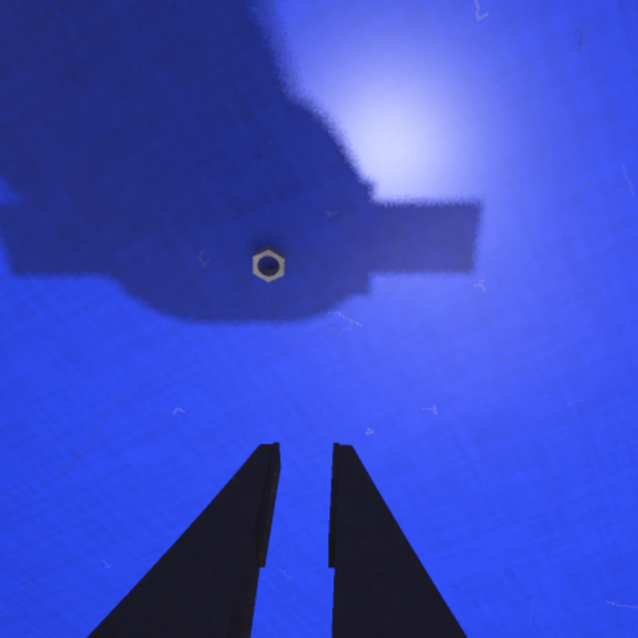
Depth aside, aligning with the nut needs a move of 0.6 inches left and 0.8 inches up.
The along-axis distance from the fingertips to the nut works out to 2.4 inches.
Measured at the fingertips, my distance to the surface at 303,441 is 3.3 inches.
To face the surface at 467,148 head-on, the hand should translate 1.8 inches right and 2.3 inches up.
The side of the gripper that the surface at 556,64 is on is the right.
